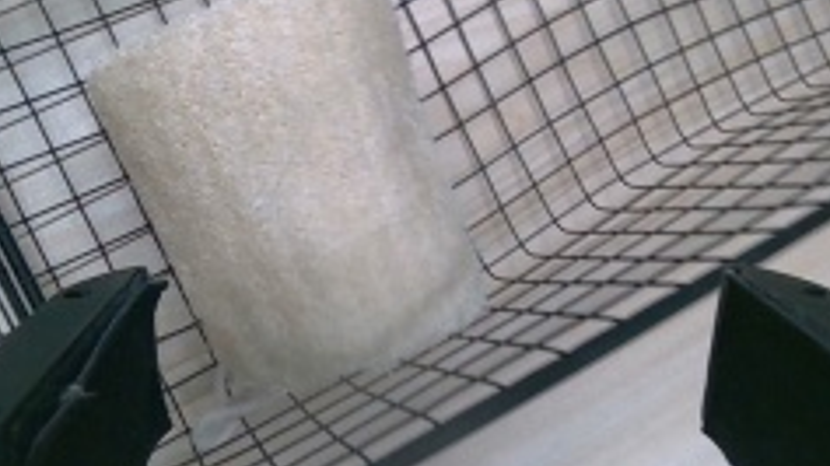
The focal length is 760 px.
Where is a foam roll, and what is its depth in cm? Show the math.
Position in the image: (295, 173)
Endpoints: (217, 1), (384, 367)
Size in pixels = √((384 - 217)² + (367 - 1)²) = 402 px
Real size ≈ 7.4 cm
Distance from the camera = focal length · real size / size in pixels = 760 · 7.4 / 402 = 14.0 cm
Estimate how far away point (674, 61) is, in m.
0.236
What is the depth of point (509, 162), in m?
0.221
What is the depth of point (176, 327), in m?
0.194
